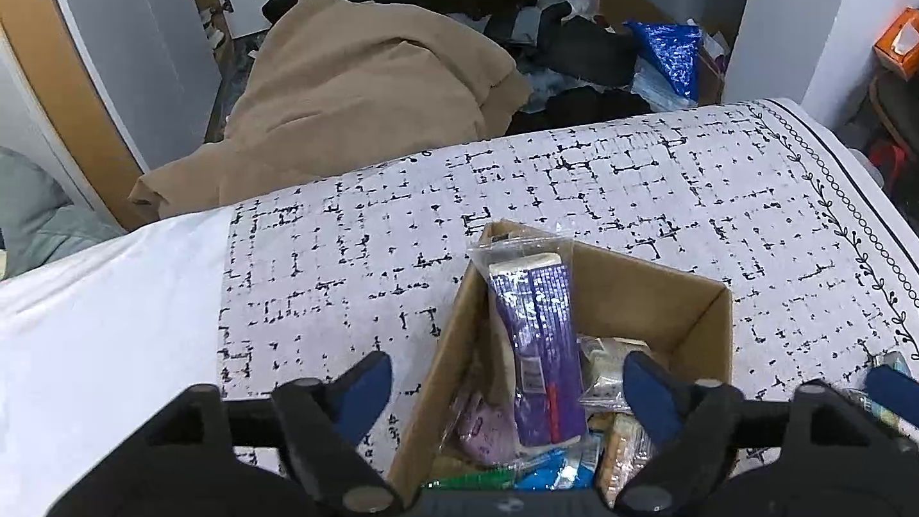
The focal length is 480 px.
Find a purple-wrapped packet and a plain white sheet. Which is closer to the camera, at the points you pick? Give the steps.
Purple-wrapped packet: pixel (532, 287), depth ≈ 26.2 cm
Plain white sheet: pixel (108, 331), depth ≈ 33.4 cm
Comparison: 26.2 < 33.4
Closer: purple-wrapped packet
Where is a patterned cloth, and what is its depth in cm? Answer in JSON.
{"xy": [750, 197], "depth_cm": 43.6}
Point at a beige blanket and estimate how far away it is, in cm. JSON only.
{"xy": [351, 84], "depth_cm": 62.3}
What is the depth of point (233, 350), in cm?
33.4
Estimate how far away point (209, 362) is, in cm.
32.5
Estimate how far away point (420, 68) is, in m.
0.687
